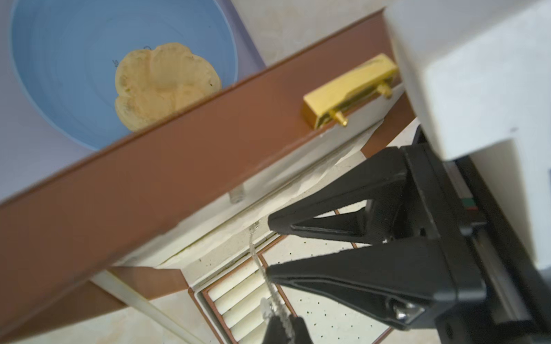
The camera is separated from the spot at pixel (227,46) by 263 mm.
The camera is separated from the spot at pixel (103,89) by 246 mm.
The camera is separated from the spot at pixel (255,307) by 230 mm.
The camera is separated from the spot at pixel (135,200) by 61 mm.
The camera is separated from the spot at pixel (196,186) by 64 mm.
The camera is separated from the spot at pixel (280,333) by 76 mm.
